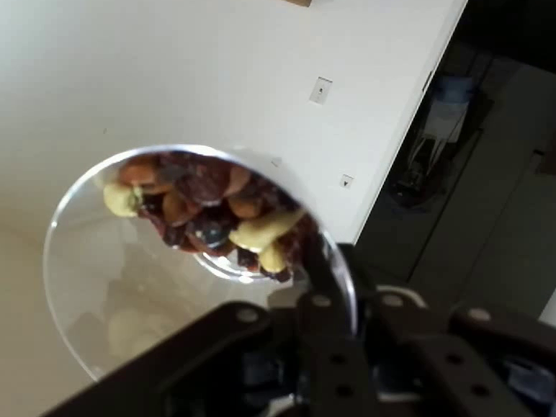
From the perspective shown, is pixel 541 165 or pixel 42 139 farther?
pixel 541 165

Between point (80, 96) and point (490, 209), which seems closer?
point (80, 96)

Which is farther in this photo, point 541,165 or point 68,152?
point 541,165

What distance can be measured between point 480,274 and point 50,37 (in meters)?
3.550

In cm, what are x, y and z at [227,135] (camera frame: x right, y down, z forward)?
(-22.0, -31.9, 229.7)

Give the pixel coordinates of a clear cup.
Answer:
[93, 255]

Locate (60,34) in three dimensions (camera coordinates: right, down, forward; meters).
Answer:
(-1.000, -0.800, 2.377)

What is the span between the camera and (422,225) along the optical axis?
14.236 ft

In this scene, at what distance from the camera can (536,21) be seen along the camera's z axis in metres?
3.424

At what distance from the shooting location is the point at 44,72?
7.921ft

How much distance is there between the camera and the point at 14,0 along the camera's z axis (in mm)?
2405

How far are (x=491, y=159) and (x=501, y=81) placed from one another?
59.3cm

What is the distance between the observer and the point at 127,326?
187 millimetres

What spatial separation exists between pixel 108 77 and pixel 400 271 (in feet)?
9.657

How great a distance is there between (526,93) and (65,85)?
3.376 m

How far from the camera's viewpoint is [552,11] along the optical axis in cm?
325.0

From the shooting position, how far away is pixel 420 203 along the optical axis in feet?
11.185

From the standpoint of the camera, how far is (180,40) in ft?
7.467
